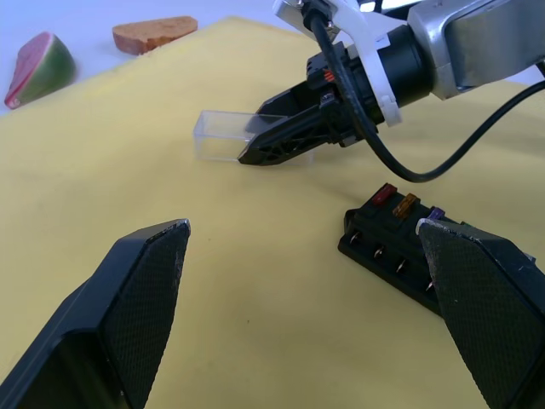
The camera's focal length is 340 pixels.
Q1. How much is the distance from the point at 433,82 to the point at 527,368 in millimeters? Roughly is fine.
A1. 192 millimeters

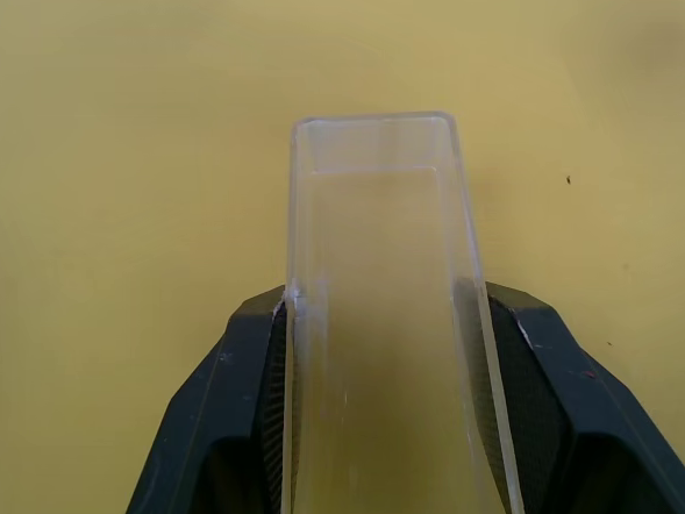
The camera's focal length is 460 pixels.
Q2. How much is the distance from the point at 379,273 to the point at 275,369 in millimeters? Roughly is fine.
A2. 40 millimeters

